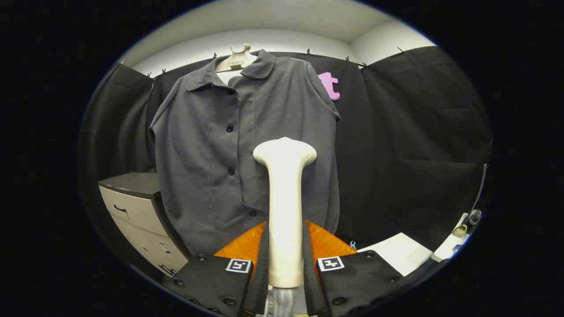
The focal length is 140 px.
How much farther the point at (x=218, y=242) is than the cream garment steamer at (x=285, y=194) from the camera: 12.7 cm.
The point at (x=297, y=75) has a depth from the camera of 28.5 cm.
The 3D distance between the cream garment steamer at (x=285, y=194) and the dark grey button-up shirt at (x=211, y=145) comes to 21.3 cm.
